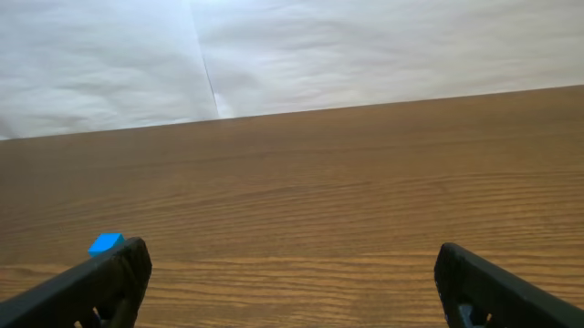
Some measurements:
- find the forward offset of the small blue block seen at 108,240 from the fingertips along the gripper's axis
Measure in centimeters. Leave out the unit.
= 18.2
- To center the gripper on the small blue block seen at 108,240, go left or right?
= left
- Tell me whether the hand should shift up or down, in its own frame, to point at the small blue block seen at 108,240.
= down
